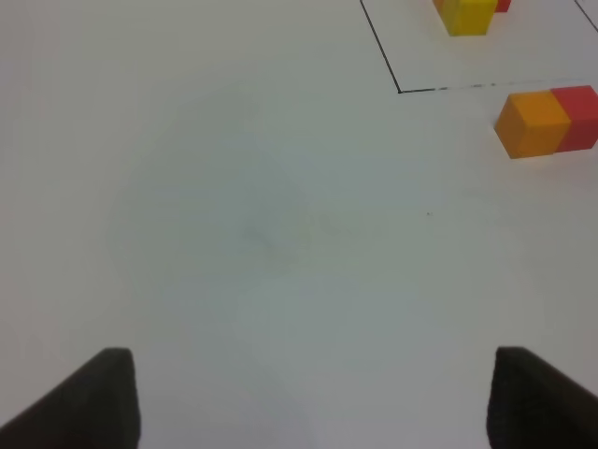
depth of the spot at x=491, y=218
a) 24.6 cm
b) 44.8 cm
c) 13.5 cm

b) 44.8 cm

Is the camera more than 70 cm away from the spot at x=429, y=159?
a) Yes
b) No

b) No

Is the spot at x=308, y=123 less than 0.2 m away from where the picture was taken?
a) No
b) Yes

a) No

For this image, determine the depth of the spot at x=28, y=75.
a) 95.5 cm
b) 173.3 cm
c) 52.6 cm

c) 52.6 cm

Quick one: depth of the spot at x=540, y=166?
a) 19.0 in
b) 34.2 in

a) 19.0 in

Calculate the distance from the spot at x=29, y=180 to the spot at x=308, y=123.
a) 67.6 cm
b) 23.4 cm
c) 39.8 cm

b) 23.4 cm

